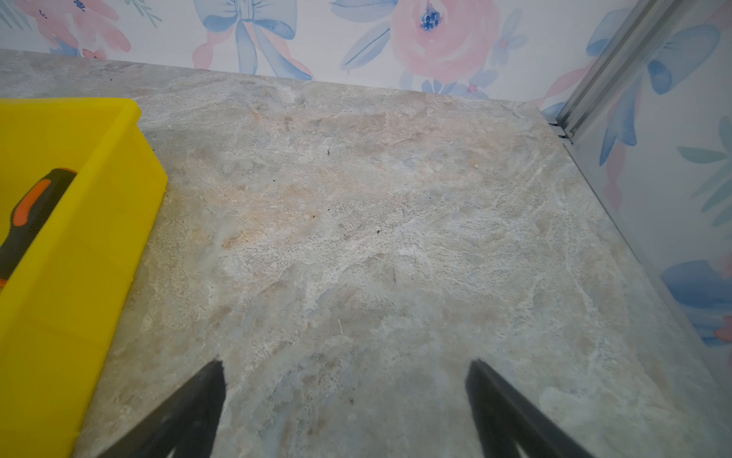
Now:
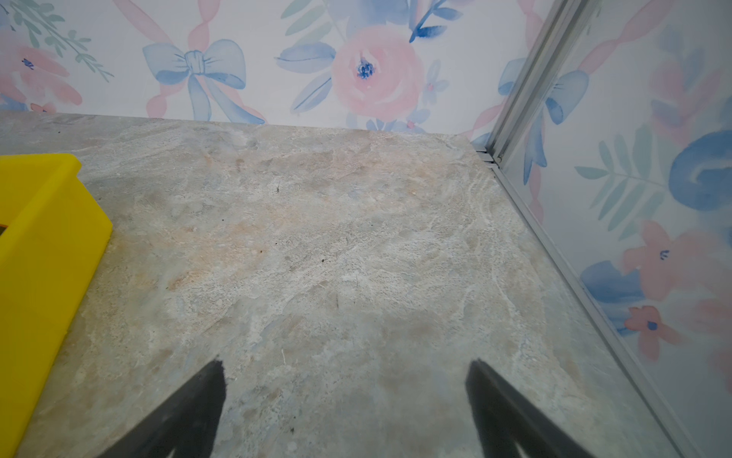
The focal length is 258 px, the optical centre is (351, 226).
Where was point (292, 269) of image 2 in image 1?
[346, 238]
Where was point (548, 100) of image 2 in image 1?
[652, 63]
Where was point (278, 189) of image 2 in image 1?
[329, 152]
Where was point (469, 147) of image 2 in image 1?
[540, 118]
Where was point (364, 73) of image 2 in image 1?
[428, 24]
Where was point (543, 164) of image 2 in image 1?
[631, 142]
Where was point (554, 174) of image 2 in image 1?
[646, 155]
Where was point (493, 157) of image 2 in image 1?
[565, 131]
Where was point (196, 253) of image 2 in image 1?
[249, 213]
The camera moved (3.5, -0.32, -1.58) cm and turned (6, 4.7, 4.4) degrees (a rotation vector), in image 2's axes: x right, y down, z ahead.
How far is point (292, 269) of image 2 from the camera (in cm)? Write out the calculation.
In image 1: (346, 238)
Lens distortion: small
Corrected for the turn = (346, 238) rotated by (-6, -4.7, -4.4) degrees = (327, 267)
Parallax in x = 327 - 292 = 35 px
Pixels from centre = 327 - 351 = -24 px
Depth = (focal length * move right - pixels from centre * move ahead) / parallax = (258 * 3.5 - (-24) * (-1.58)) / 35 = (903 - 37.92) / 35 = 865.08 / 35 = 24.7 cm
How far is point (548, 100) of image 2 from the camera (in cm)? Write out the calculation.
In image 1: (652, 63)
Lens distortion: small, but non-square pixels can throw off triangulation
Depth by eye ~ 36.7 cm
